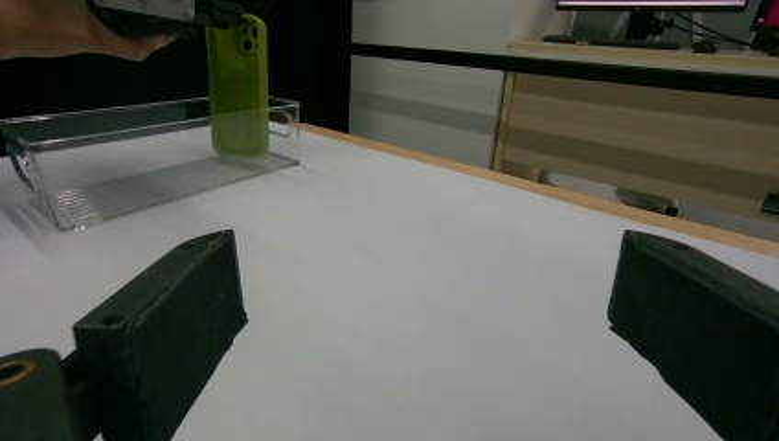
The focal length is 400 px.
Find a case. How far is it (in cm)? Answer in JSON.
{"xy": [239, 87], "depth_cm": 45.6}
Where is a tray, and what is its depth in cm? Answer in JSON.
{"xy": [118, 188], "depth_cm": 34.3}
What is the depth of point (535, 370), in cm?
21.1
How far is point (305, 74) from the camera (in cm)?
156.1
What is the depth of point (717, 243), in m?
0.35
